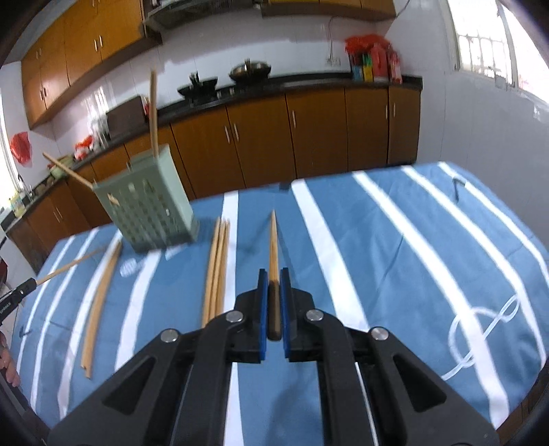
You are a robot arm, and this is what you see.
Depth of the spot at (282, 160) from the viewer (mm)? Approx. 1422 millimetres.
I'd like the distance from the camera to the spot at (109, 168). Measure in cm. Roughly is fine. Approx. 118 centimetres.
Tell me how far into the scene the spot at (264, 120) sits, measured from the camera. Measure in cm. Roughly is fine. Approx. 123 centimetres.
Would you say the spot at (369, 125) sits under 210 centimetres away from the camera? Yes.
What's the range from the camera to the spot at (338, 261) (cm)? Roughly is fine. Approx. 24 centimetres.
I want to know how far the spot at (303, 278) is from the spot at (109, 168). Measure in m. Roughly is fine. Approx. 1.64 metres.
